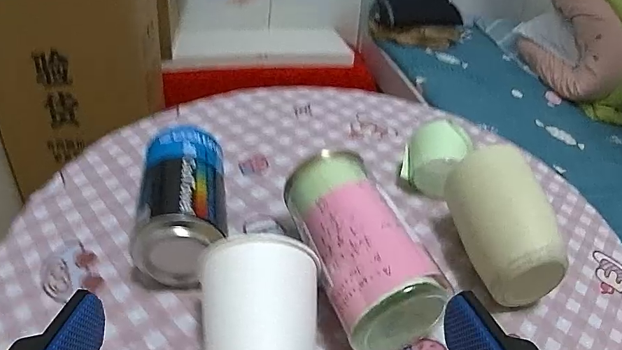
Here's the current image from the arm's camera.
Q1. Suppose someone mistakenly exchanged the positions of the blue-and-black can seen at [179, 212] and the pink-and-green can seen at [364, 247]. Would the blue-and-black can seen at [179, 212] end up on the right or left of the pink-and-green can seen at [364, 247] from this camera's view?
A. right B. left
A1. A.

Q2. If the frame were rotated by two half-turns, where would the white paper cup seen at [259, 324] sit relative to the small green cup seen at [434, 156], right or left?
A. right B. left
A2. B.

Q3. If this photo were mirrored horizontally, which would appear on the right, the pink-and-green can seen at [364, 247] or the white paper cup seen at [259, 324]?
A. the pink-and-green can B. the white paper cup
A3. B.

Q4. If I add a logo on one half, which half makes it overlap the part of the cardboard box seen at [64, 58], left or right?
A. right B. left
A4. B.

